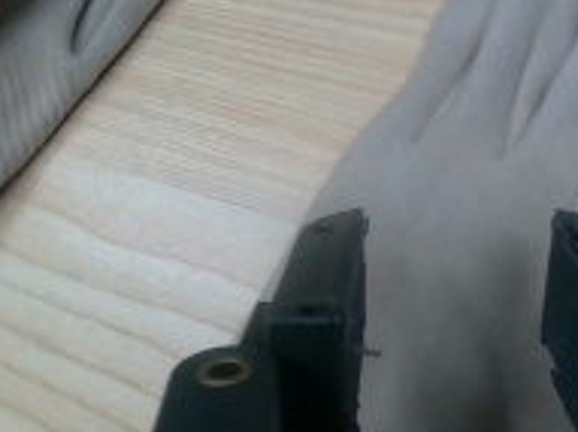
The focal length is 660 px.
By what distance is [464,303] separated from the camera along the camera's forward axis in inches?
4.49

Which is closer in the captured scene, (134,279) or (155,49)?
(134,279)

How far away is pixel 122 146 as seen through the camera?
0.182 metres

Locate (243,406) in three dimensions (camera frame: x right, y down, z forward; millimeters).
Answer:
(-4, 18, 64)

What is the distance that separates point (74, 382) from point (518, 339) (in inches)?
3.67

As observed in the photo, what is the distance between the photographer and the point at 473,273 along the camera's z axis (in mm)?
118

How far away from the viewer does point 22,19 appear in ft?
0.670

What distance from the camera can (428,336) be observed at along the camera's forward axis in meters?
0.111

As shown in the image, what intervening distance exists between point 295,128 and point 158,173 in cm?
3.7

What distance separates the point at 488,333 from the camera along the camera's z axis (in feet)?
0.358

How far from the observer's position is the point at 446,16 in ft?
0.586

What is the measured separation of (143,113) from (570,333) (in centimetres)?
13.8

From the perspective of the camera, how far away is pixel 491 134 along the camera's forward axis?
0.477 feet

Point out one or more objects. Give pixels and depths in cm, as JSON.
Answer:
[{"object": "glove", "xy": [537, 179], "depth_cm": 13.2}]

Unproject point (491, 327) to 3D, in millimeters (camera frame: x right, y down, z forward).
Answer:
(35, 19, 110)

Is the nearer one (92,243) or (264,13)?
(92,243)

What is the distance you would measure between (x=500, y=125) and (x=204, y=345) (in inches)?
3.27
